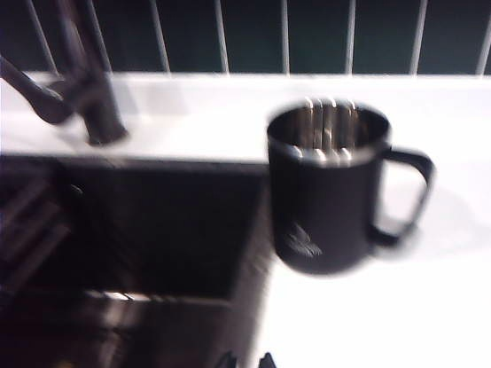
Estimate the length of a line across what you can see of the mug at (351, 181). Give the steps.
True size ~ 12.0 cm
Endpoints: (347, 102), (357, 263)
Apparent size = sqrt((357 - 347)**2 + (263 - 102)**2) = 161 px
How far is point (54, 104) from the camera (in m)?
0.40
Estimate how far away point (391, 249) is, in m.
0.33
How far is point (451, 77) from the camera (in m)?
0.48
